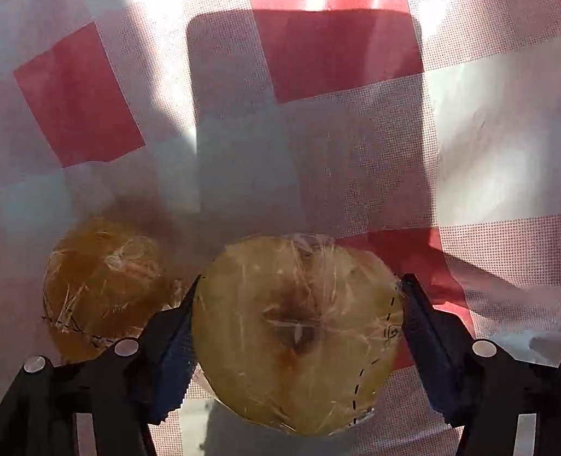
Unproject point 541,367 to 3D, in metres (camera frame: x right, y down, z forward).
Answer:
(0.067, 0.039, 0.064)

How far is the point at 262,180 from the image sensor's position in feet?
0.433

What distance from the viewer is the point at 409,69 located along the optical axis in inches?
4.06

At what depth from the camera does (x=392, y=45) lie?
0.101 metres

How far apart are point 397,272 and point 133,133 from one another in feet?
0.384

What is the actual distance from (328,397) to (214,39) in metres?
0.117

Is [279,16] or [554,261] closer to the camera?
[554,261]

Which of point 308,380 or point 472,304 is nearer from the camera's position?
point 308,380

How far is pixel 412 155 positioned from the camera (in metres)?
0.111

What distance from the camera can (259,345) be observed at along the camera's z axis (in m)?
0.090

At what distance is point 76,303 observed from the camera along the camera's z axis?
9.8 cm

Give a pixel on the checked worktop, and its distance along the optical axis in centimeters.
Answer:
[551, 131], 6.9 centimeters

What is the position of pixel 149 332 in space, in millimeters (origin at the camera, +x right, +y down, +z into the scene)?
(-37, 30, 87)

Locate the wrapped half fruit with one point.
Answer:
(300, 339)

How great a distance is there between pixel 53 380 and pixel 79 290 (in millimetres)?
42

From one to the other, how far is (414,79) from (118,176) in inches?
4.98

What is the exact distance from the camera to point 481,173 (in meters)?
0.090

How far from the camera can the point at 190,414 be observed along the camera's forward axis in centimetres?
10.5
